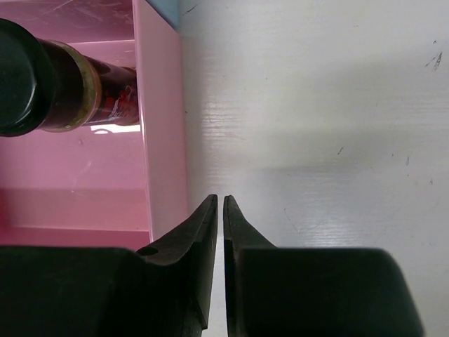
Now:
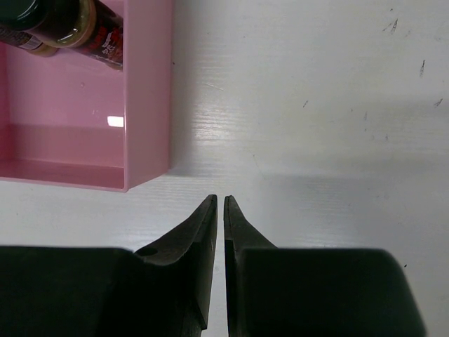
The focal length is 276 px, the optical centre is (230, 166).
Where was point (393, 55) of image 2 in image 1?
[439, 92]
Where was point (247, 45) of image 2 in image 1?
[271, 87]
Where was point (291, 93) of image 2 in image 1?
[324, 139]
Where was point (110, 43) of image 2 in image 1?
[117, 110]
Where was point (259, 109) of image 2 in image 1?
[288, 159]
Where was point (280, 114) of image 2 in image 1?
[313, 163]
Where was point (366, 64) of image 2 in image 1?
[408, 104]
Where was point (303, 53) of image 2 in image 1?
[336, 94]
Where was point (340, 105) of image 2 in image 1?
[380, 150]
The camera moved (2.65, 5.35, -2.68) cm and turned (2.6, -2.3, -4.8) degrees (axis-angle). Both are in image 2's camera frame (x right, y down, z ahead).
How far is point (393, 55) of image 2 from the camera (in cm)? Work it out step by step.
In image 1: (439, 92)
Lens distortion: small
Without the rotation = (439, 92) rotated by (-2.6, 2.3, 4.8) degrees = (460, 122)
Disparity in x = 460 - 393 = 67 px
Pixels from centre = 460 - 230 = 230 px
Depth = (focal length × move right - pixels from centre × move ahead) / disparity = (276 × 2.65 - 230 × (-2.68)) / 67 = (731.4 - (-616.4)) / 67 = 1347.8 / 67 = 20.1 cm
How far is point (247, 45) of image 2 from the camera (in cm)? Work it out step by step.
In image 1: (271, 87)
Lens distortion: small
Without the rotation = (271, 87) rotated by (-2.6, 2.3, 4.8) degrees = (288, 104)
Disparity in y = 104 - 45 = 59 px
Pixels from centre = 104 - 166 = -62 px
Depth = (focal length × move down - pixels from centre × move ahead) / disparity = (276 × 5.35 - (-62) × (-2.68)) / 59 = (1476.6 - 166.16) / 59 = 1310.44 / 59 = 22.2 cm
